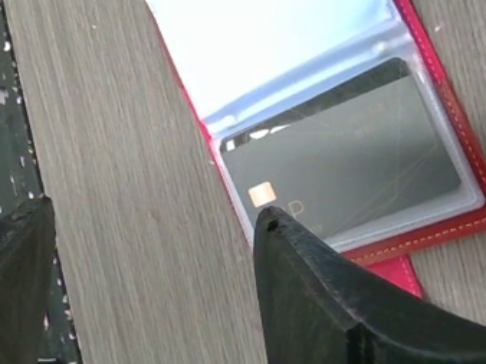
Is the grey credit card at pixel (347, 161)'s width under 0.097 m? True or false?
True
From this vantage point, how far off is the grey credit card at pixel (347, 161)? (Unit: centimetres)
Approx. 24.5 cm
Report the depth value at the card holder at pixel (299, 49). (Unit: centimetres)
Approx. 25.2 cm
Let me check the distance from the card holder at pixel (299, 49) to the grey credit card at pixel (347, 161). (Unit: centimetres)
Approx. 4.9 cm
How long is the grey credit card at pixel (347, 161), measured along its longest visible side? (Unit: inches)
Approx. 3.3 in
